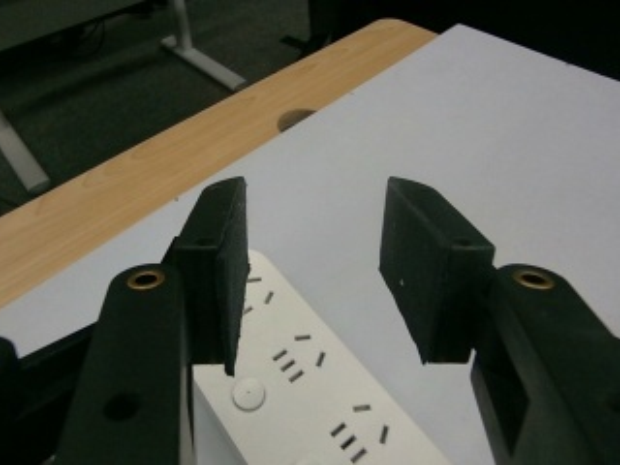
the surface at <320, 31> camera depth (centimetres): 152.8
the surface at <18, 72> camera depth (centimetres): 149.4
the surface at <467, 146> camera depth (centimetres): 35.2
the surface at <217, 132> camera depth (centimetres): 37.7
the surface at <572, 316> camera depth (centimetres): 6.6
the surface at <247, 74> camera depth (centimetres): 154.3
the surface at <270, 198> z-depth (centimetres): 30.5
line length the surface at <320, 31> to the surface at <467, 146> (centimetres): 135.0
